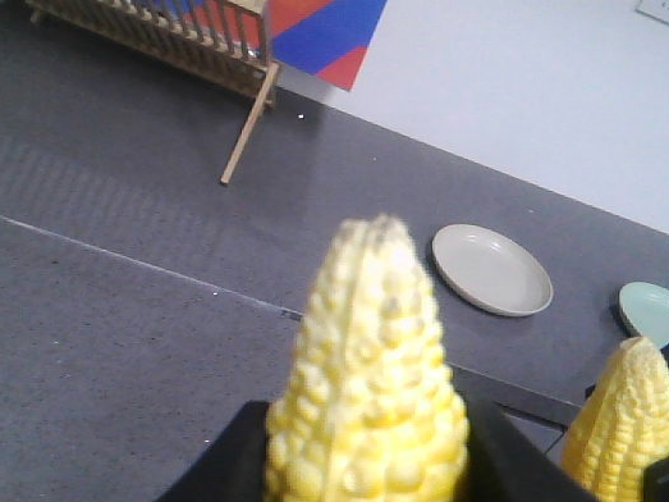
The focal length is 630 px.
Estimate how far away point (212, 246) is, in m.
0.804
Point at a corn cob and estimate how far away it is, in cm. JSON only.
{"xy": [362, 322], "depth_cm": 9.2}
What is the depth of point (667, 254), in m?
1.255
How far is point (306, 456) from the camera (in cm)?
9.3
